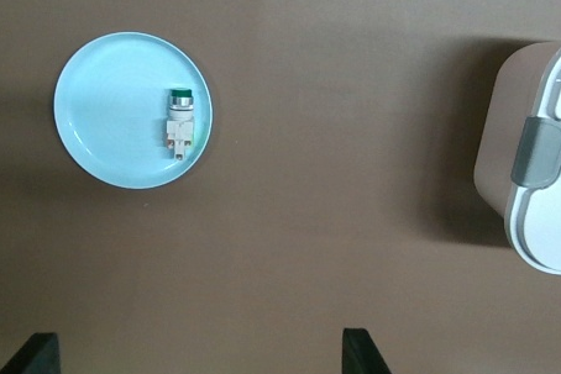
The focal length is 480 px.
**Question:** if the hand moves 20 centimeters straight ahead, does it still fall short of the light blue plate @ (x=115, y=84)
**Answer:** Yep.

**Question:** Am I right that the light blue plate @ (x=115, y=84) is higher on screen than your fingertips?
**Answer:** Yep.

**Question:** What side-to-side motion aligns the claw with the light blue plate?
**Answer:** Roughly 13.0 centimeters to the left.

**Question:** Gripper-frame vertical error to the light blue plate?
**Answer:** Estimate: 11.6 centimeters up.

